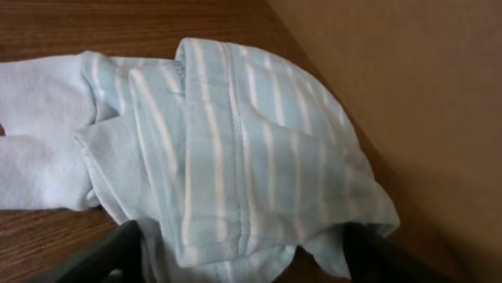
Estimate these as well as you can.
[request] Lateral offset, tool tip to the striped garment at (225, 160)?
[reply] 0.8 centimetres to the left to line up with the striped garment.
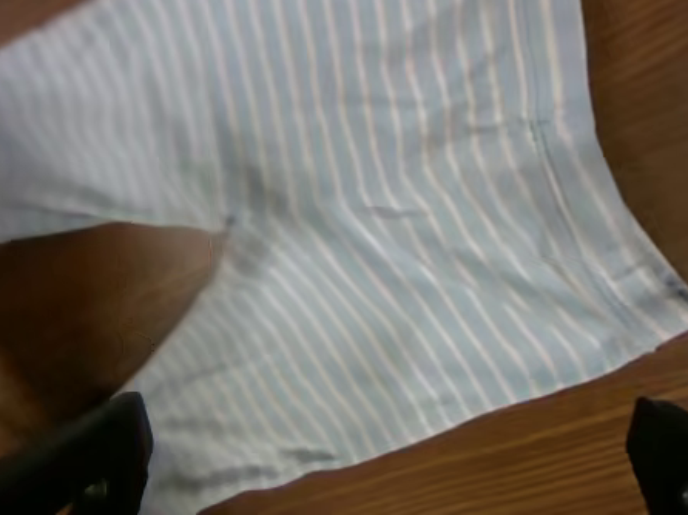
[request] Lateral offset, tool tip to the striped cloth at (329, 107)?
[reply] 3.0 centimetres to the left to line up with the striped cloth.
